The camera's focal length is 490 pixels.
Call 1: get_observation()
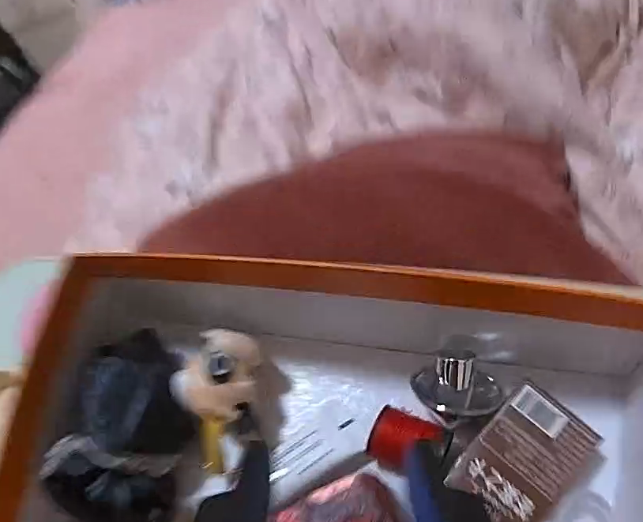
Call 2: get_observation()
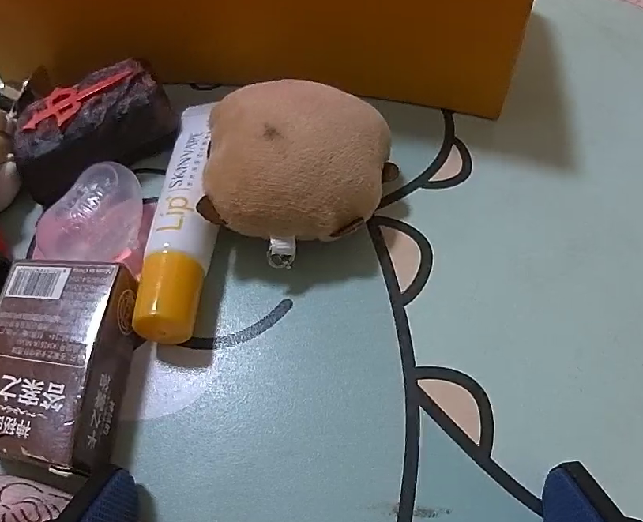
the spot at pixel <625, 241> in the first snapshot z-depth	33 centimetres
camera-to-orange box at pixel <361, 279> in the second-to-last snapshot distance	16 centimetres
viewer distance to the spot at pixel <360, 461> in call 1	18 centimetres
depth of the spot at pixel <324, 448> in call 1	20 centimetres
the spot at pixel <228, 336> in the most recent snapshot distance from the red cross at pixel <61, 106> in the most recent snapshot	10 centimetres
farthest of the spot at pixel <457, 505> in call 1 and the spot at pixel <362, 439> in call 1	the spot at pixel <362, 439> in call 1
